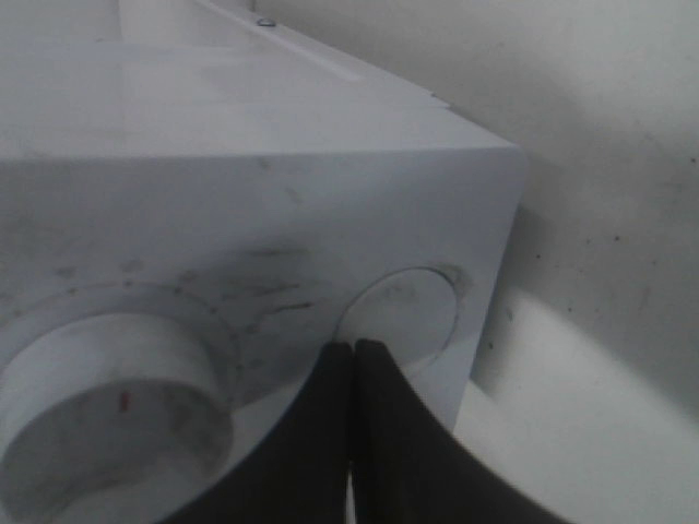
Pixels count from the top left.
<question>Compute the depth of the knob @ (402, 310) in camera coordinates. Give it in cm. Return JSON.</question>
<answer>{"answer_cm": 13}</answer>
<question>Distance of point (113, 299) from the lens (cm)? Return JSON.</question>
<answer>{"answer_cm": 9}</answer>
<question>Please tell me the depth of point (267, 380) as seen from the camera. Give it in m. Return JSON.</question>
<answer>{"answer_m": 0.12}</answer>
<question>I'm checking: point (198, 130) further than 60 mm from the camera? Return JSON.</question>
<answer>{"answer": true}</answer>
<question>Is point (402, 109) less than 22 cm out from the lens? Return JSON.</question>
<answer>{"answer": true}</answer>
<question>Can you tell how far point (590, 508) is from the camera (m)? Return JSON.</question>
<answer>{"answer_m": 0.15}</answer>
